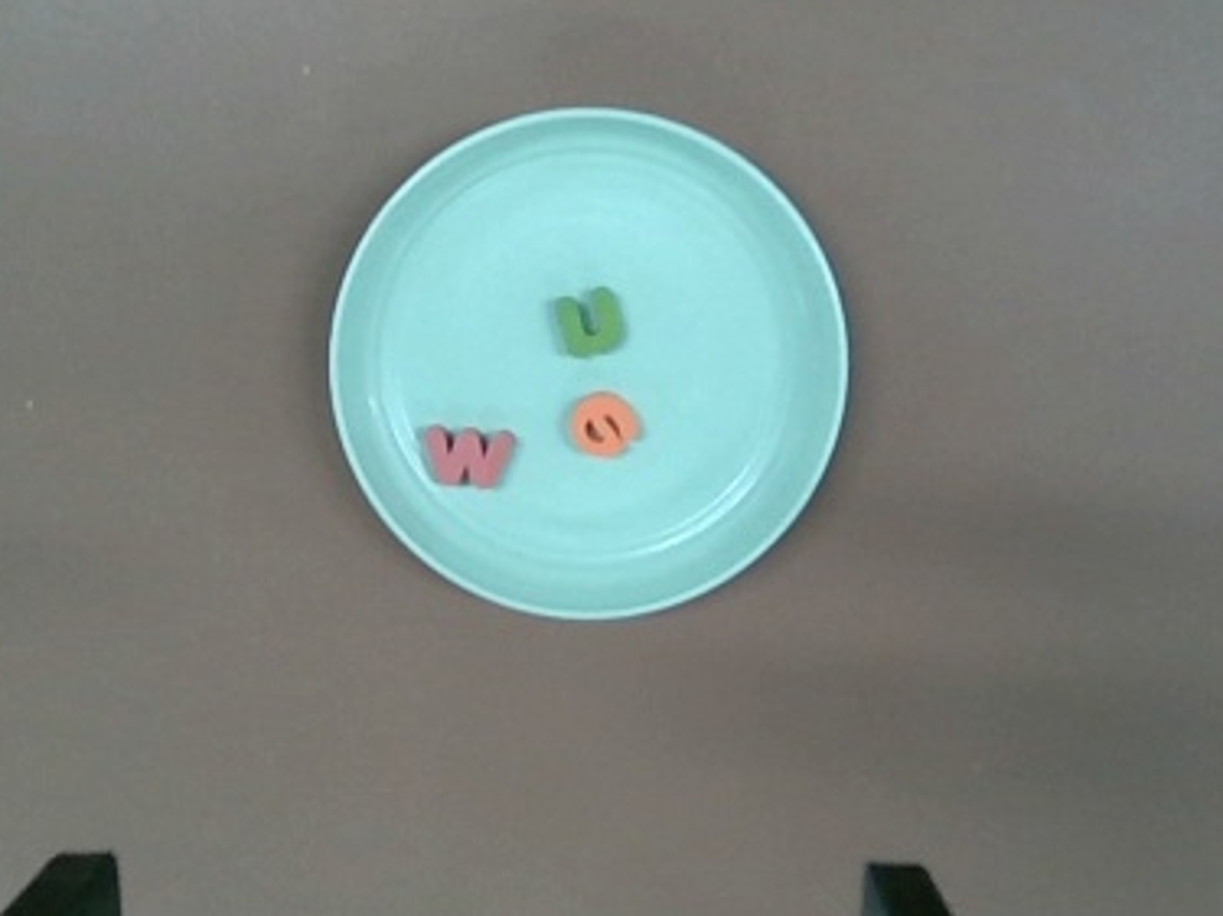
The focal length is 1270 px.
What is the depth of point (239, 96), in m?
0.492
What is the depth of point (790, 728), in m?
0.540
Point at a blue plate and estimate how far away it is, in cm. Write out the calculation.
Location: (565, 262)
Edge pixels: (331, 365), (846, 365)
Size in pixels = 846 − 331 = 515 px
Real size ≈ 19.9 cm
Depth = focal length × real size / size in pixels = 1270 × 19.9 / 515 = 49.1 cm
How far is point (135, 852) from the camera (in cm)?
56.1
